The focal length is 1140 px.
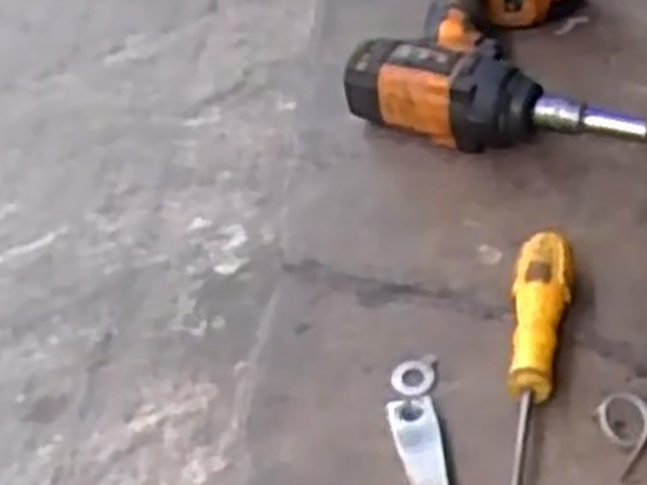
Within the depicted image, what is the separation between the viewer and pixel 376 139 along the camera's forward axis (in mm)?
812

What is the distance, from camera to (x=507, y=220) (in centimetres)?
73.4

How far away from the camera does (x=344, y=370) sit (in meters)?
0.656

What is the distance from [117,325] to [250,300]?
0.082 meters

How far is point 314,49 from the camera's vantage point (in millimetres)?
929

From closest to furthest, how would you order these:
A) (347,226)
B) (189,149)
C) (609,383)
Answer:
(609,383) < (347,226) < (189,149)

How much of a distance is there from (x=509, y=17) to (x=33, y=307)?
0.427 m

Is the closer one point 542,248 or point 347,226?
point 542,248

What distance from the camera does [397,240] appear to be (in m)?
0.728

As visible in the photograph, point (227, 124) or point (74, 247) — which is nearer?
point (74, 247)

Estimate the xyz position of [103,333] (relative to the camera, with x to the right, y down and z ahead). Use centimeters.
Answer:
(-13.0, 5.4, 73.4)

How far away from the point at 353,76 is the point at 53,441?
1.002 ft

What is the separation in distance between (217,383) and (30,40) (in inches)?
21.19

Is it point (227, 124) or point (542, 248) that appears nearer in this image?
point (542, 248)

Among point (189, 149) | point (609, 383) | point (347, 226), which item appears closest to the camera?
point (609, 383)

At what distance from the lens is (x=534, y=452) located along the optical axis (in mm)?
589

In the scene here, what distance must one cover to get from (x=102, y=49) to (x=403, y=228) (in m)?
0.417

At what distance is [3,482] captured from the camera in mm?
665

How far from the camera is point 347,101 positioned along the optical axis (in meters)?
0.816

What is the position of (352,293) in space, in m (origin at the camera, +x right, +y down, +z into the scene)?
(0.018, 0.031, 0.705)

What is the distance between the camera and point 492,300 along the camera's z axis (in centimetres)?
67.6

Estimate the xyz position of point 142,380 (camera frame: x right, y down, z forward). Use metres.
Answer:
(-0.102, 0.079, 0.696)

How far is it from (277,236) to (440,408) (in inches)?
7.71
